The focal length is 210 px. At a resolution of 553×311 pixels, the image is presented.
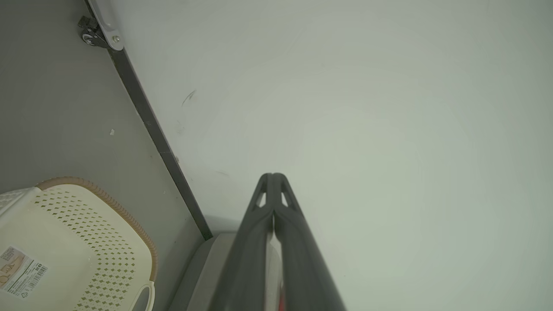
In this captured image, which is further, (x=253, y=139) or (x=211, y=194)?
(x=211, y=194)

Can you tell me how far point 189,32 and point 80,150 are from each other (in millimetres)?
363

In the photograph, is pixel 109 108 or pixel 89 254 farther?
pixel 109 108

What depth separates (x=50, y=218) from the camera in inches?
14.19

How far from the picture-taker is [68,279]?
37.9cm

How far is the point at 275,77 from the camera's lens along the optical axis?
1.711 feet

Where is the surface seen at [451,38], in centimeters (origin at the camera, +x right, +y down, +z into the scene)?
(37.3, -23.8, 43.1)

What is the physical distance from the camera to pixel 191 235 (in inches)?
31.36

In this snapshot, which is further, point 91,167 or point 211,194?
point 211,194

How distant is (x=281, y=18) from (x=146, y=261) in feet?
1.893

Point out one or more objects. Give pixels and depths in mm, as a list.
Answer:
- bare wall [388, 129]: 545 mm

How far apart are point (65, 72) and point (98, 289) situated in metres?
0.454

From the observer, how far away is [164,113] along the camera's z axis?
0.609 m

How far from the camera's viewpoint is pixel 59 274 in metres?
0.371

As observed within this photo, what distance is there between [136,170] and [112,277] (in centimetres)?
30.4

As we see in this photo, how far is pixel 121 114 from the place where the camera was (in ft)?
1.874

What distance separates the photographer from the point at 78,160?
1.479 ft

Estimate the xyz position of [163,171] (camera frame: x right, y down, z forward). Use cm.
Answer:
(-39.1, 7.4, 72.5)
